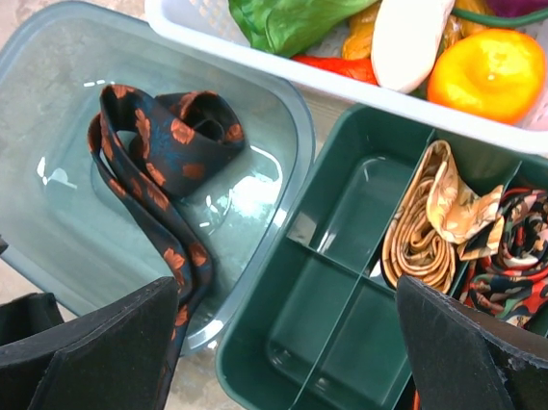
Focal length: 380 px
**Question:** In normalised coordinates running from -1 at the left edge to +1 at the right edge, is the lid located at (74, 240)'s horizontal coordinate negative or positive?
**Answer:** negative

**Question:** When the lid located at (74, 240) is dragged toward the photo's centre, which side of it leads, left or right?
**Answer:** right

